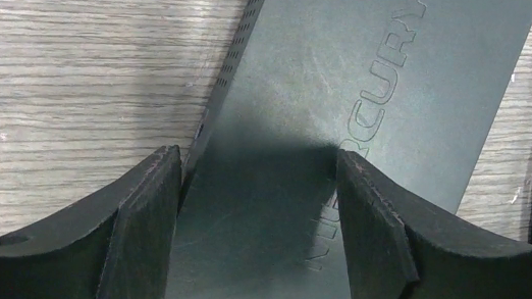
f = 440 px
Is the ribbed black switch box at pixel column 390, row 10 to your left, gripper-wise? No.
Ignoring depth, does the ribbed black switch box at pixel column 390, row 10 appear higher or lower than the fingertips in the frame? Higher.
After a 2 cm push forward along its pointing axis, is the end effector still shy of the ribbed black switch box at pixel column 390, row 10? Yes.
